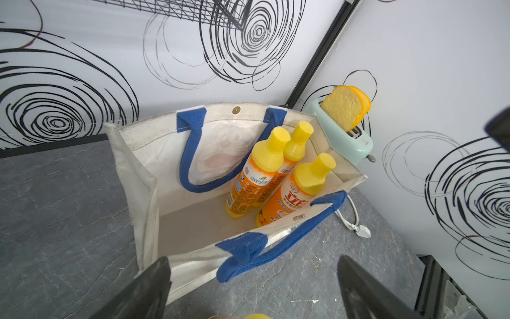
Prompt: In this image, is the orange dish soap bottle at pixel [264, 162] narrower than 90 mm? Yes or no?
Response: yes

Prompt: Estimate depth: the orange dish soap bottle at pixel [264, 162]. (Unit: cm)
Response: 27.1 cm

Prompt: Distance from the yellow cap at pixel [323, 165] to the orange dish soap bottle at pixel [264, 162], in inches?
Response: 3.3 in

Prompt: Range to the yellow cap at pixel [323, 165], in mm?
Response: 256 mm

